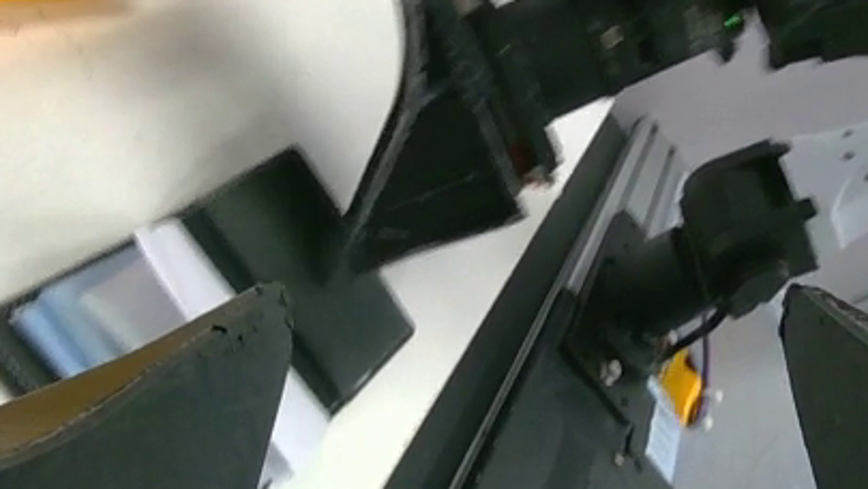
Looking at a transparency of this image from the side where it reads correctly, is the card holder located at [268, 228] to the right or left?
left
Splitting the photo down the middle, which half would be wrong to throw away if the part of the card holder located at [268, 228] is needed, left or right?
left
